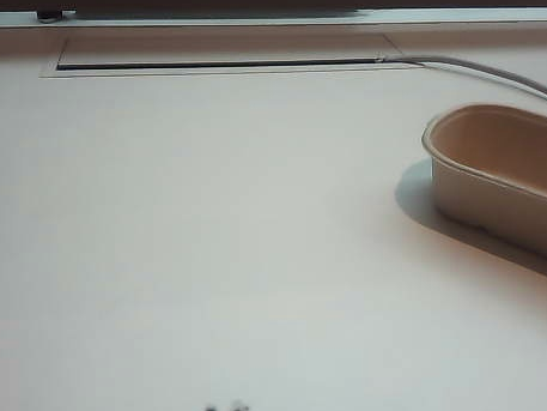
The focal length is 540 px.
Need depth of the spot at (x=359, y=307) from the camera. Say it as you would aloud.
twenty-nine centimetres
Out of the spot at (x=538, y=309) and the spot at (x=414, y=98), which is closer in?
the spot at (x=538, y=309)
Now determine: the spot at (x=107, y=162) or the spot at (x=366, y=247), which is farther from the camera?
the spot at (x=107, y=162)
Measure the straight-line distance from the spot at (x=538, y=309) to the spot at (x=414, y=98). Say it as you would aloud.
twenty-eight centimetres
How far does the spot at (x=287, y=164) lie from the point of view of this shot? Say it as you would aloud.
forty-two centimetres
